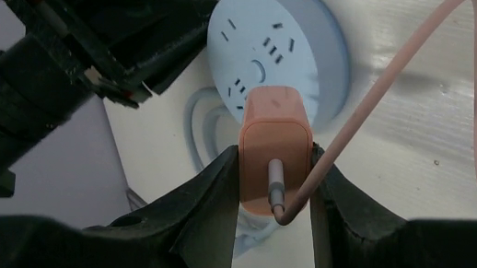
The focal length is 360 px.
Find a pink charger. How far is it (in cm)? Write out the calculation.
Pixel: (275, 133)
Edge pixels: (239, 151), (310, 151)
Span in the image = 310 − 239 = 71 px
True span ≈ 2.6 cm
Distance from the camera = focal length × true span / span in the image = 360 × 2.6 / 71 = 13.2 cm
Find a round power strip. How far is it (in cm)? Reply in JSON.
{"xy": [273, 36], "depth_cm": 20.6}
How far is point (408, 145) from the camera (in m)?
0.202
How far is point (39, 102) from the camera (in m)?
0.231
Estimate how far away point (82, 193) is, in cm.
57.6
